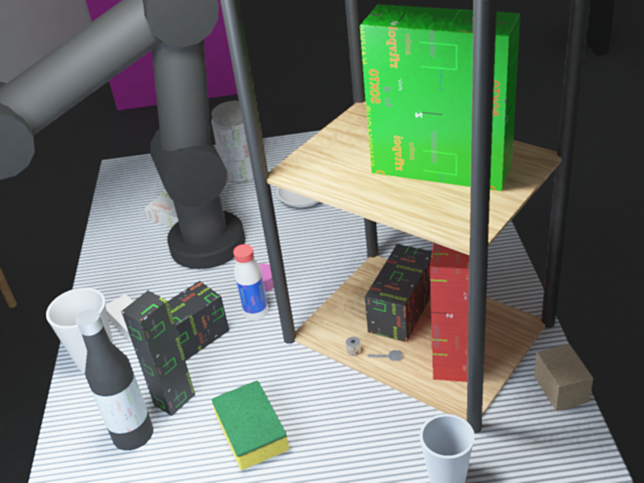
<question>What's the sponge at column 249, row 424's width?</question>
<answer>7.4cm.</answer>
<question>What's the bottle at column 113, row 385's width?</question>
<answer>5.8cm.</answer>
<question>Estimate the distance that separates the bottle at column 113, row 385 and the box at column 433, row 92.</question>
<answer>55.0cm.</answer>
